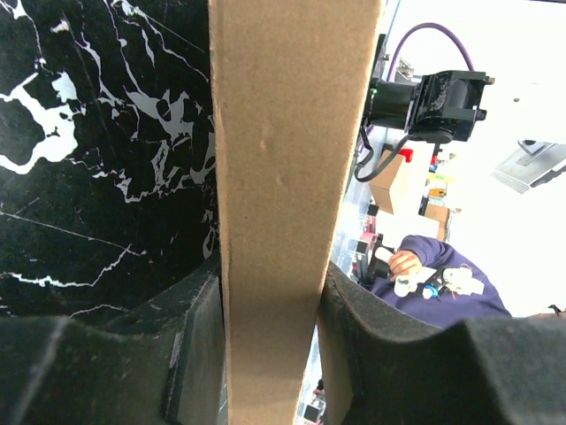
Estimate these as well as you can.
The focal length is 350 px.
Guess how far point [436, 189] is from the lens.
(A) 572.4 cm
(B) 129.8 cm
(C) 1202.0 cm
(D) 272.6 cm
D

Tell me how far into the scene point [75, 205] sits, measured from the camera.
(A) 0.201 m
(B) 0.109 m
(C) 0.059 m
B

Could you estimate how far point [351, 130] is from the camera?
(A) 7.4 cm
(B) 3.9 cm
A

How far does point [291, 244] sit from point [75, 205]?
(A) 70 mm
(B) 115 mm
A

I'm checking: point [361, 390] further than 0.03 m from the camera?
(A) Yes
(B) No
A

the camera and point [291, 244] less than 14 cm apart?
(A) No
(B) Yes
B

